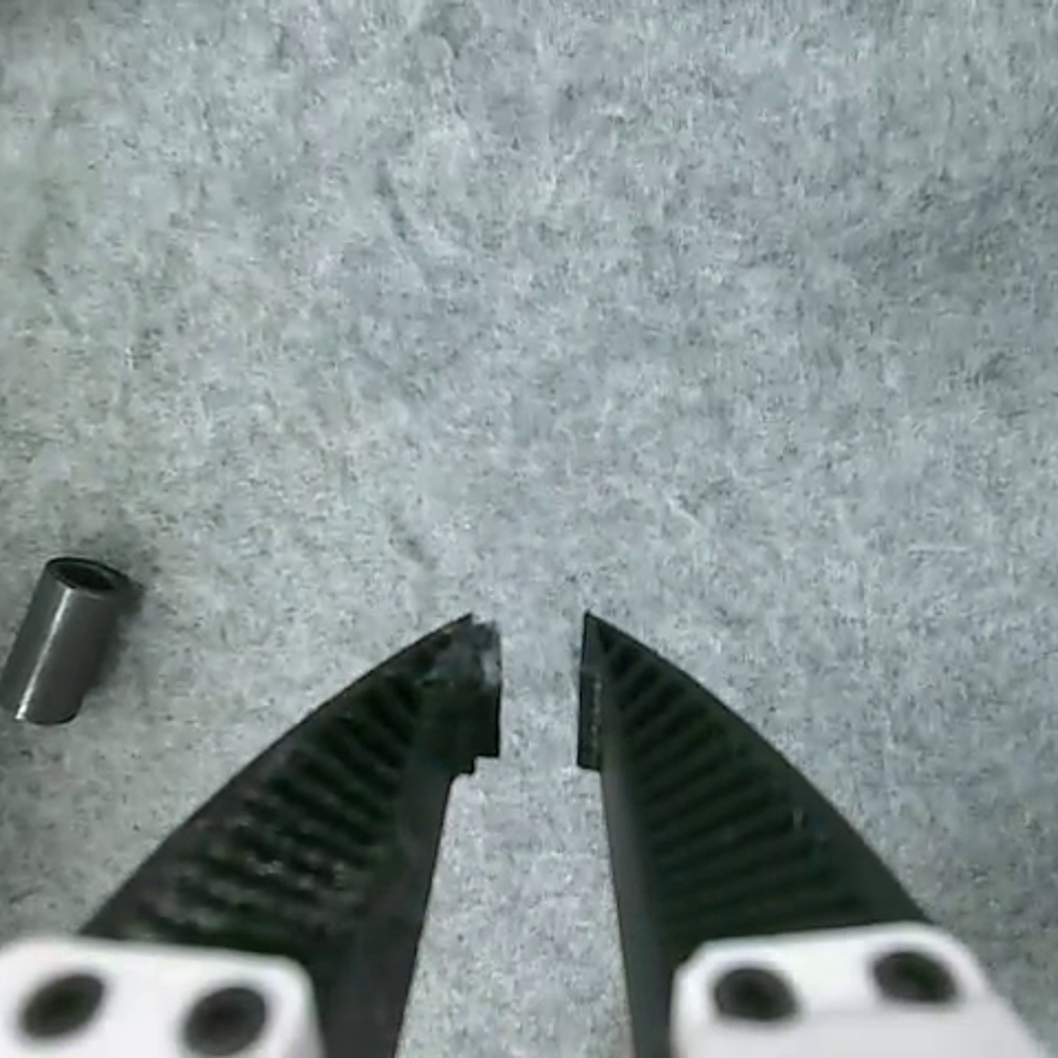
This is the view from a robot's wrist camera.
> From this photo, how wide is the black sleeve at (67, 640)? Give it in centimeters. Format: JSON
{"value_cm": 2}
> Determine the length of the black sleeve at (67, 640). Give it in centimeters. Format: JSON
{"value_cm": 4}
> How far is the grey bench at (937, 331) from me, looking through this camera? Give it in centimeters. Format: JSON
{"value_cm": 21}
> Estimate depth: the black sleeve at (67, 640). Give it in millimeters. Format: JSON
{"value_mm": 218}
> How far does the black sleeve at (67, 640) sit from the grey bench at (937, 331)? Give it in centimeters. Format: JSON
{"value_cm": 20}
